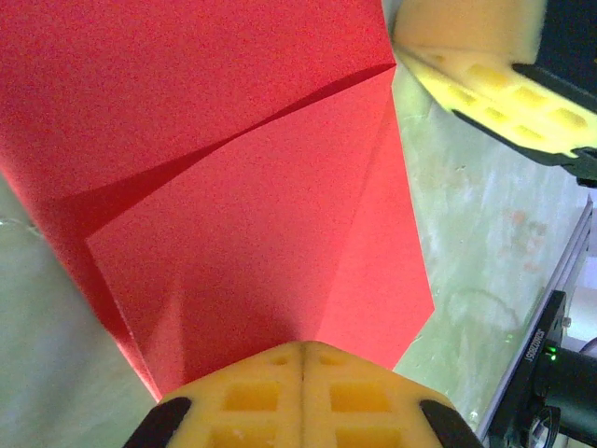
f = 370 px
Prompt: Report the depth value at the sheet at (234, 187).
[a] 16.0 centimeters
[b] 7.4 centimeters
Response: [b] 7.4 centimeters

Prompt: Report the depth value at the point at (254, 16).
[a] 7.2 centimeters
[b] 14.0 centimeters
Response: [a] 7.2 centimeters

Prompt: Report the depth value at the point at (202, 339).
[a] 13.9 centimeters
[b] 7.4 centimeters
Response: [b] 7.4 centimeters

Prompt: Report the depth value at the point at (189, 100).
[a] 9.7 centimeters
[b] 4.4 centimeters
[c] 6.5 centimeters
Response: [c] 6.5 centimeters

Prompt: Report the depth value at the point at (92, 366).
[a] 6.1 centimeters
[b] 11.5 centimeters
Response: [a] 6.1 centimeters

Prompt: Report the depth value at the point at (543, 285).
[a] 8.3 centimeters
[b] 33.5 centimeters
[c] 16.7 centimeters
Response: [b] 33.5 centimeters

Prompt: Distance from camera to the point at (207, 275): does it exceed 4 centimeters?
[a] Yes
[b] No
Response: [a] Yes

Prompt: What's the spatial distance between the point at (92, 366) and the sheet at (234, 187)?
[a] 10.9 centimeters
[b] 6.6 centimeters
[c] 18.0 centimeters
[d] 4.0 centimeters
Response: [d] 4.0 centimeters

